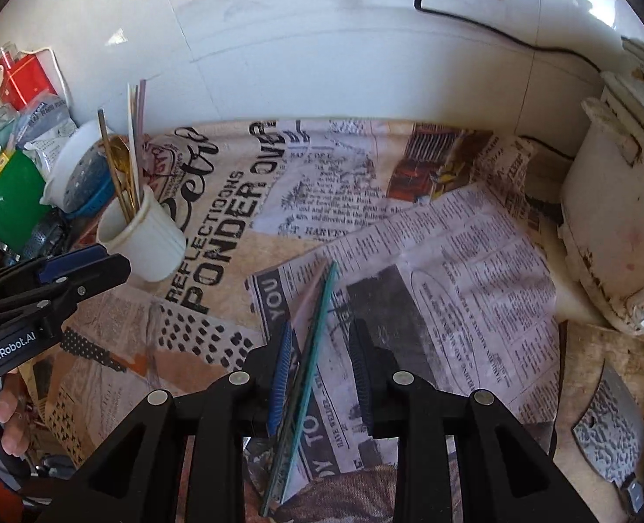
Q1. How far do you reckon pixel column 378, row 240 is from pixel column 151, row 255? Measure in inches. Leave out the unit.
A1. 10.1

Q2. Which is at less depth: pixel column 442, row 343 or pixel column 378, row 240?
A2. pixel column 442, row 343

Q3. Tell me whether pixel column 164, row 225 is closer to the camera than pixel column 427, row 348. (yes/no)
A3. No

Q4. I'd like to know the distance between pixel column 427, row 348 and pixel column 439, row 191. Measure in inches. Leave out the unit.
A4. 7.4

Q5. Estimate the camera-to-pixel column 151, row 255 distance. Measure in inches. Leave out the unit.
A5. 10.4

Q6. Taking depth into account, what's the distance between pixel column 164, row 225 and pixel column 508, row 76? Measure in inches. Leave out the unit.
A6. 17.7

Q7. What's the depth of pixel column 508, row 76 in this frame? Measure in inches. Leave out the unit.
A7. 8.0

